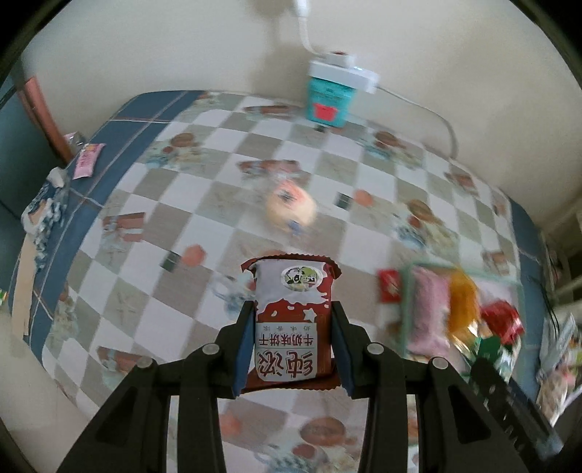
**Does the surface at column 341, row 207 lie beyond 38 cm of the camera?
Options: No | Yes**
No

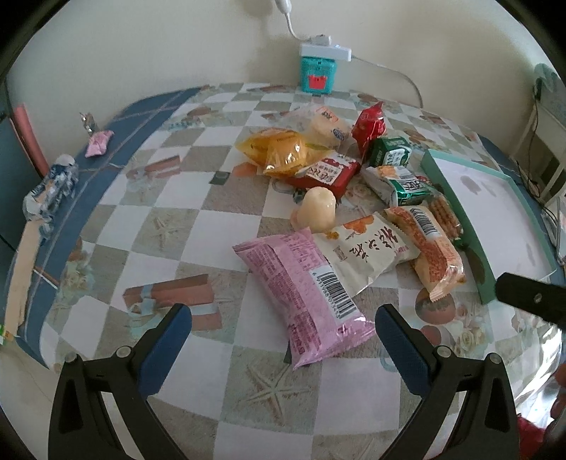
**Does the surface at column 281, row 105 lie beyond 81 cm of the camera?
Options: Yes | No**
No

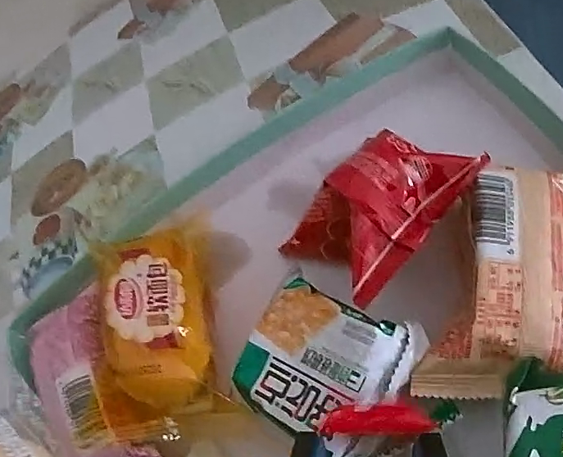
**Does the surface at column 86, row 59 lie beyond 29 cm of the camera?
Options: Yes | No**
Yes

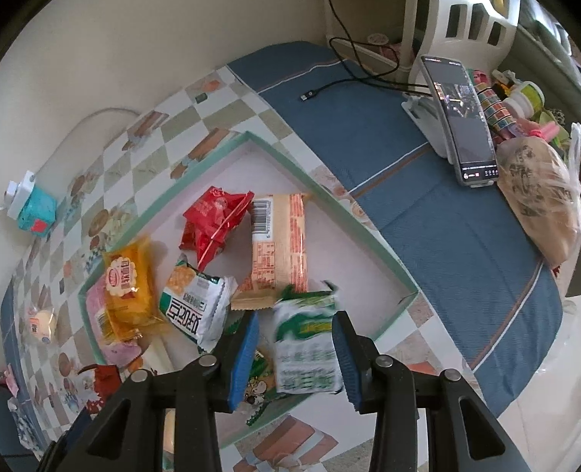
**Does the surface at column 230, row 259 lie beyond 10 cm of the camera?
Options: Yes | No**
Yes

